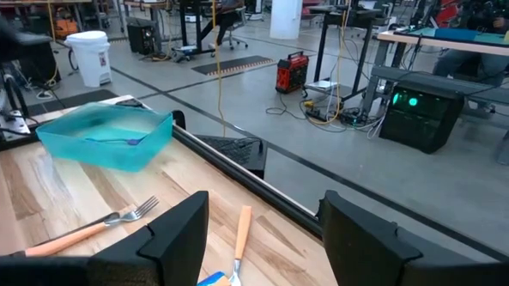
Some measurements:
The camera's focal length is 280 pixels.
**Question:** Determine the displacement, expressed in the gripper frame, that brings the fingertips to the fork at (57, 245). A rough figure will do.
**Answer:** 28 cm left, 22 cm down, 25 cm forward

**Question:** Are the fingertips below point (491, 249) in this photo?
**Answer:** no

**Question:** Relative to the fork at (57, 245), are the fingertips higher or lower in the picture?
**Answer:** higher

